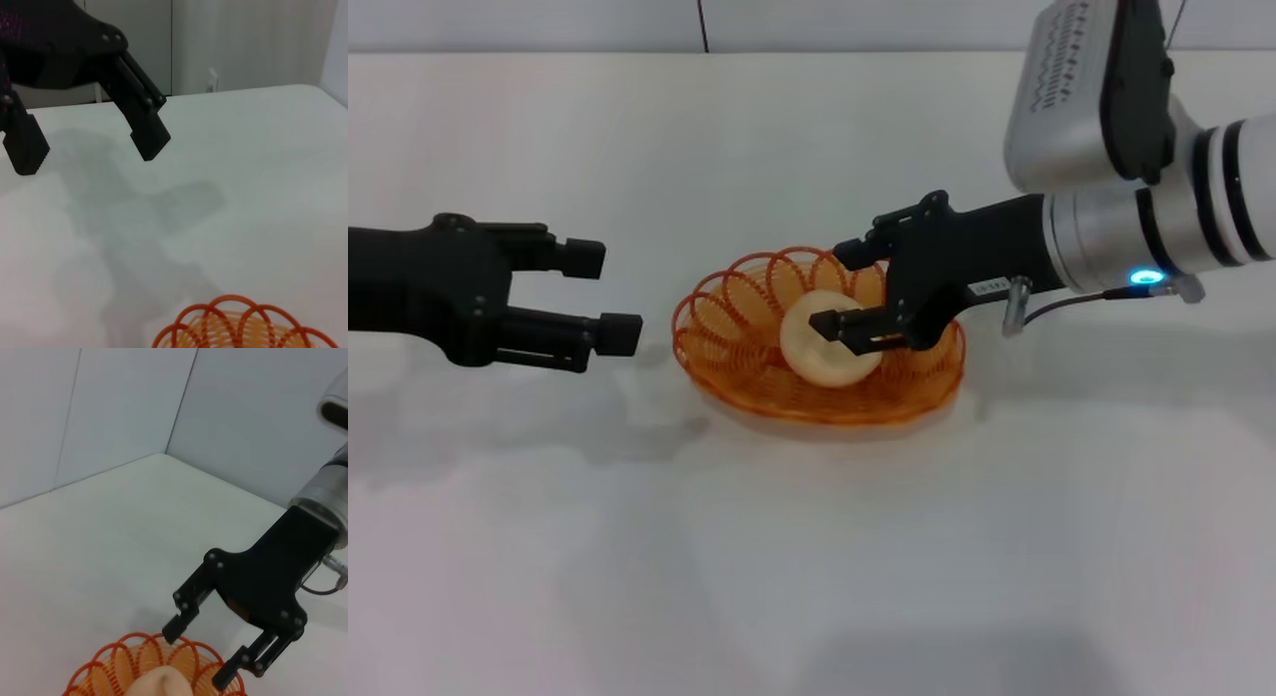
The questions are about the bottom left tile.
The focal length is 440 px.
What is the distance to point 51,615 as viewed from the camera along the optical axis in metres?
0.454

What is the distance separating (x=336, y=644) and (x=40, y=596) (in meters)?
0.372

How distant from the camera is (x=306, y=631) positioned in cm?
57.8

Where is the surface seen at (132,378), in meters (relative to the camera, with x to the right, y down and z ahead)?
(-0.070, -0.242, 0.746)

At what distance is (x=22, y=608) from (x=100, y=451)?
0.381 metres

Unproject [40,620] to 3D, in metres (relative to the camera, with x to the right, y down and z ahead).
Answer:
(-0.134, 0.099, 0.442)

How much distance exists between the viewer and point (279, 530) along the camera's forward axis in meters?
0.367

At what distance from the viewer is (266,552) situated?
1.163 feet

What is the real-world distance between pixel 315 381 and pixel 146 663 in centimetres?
70.1

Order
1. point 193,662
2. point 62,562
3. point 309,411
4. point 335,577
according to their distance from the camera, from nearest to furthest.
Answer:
point 193,662, point 62,562, point 335,577, point 309,411

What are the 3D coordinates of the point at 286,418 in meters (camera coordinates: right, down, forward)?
(0.232, -0.213, 0.921)

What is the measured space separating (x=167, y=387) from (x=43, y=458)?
362 millimetres

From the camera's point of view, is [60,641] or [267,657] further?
[60,641]

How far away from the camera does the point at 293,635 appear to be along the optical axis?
319mm

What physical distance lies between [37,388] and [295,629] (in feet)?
1.378

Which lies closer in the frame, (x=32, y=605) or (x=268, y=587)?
(x=268, y=587)

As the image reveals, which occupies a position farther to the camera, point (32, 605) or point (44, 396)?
point (44, 396)

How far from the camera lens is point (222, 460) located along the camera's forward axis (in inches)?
39.58

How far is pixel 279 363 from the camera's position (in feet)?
2.940

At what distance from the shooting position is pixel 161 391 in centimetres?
86.8

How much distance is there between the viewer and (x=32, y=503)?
63.8 centimetres

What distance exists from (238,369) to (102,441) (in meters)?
0.360

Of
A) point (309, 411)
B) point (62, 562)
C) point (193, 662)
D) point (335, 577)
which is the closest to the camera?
point (193, 662)
